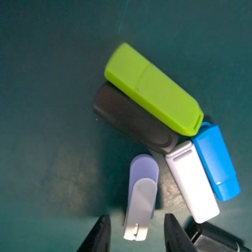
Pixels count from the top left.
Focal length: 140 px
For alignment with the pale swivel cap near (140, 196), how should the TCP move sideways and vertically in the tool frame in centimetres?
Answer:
Right by 0.1cm; up by 1.6cm.
